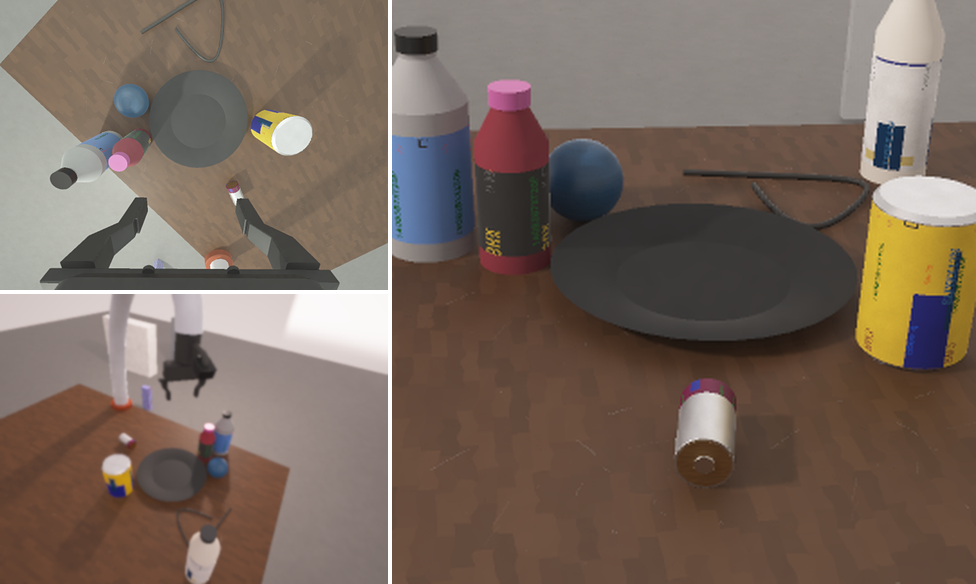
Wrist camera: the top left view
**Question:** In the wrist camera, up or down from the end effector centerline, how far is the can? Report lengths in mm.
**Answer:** 13 mm up

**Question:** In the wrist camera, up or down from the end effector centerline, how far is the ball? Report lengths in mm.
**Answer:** 64 mm up

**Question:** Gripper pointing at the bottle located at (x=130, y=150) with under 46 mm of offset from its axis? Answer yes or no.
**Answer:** No

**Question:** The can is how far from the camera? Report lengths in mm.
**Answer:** 282 mm

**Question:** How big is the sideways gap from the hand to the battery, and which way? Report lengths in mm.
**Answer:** 106 mm right

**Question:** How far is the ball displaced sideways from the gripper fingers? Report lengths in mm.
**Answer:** 113 mm left

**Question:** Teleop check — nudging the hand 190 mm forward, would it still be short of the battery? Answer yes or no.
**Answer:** Yes

